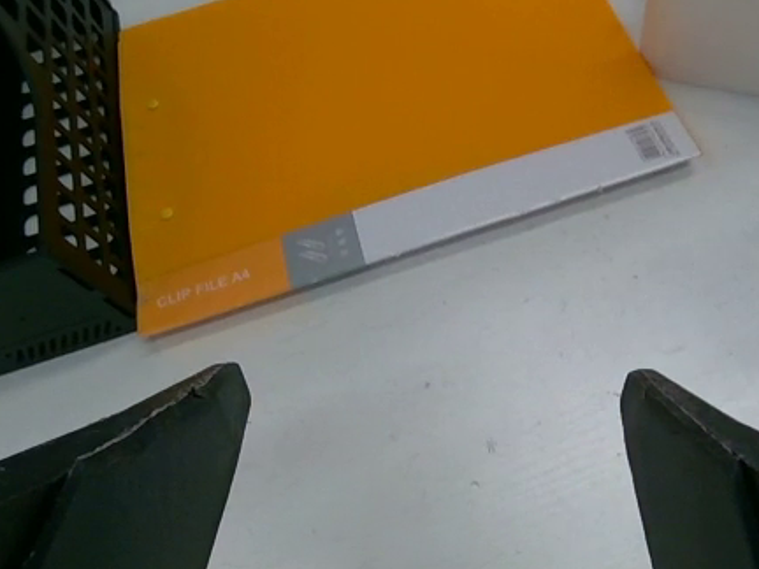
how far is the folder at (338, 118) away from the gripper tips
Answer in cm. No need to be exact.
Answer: 30 centimeters
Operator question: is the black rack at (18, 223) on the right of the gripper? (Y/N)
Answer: N
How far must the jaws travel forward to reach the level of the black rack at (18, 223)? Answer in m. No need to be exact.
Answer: 0.23 meters
